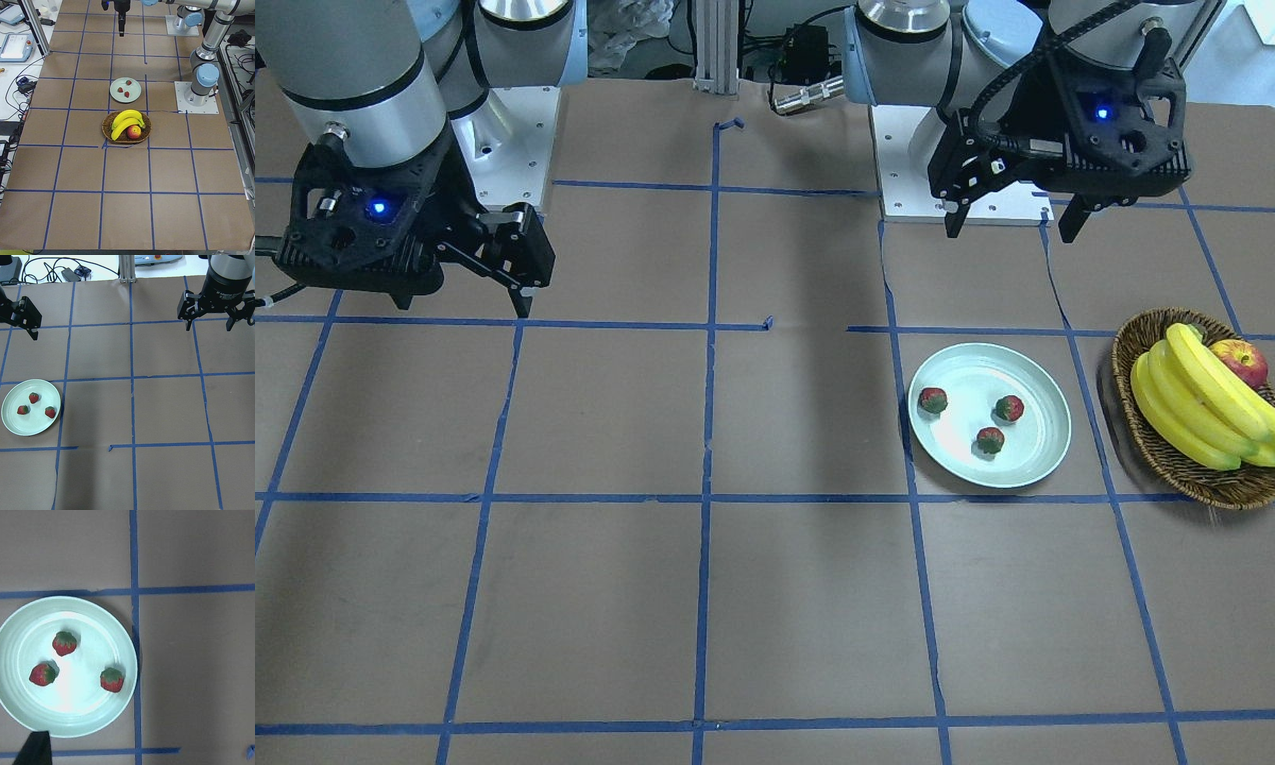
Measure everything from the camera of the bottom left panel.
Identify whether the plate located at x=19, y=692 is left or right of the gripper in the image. left
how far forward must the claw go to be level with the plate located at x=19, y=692 33.7cm
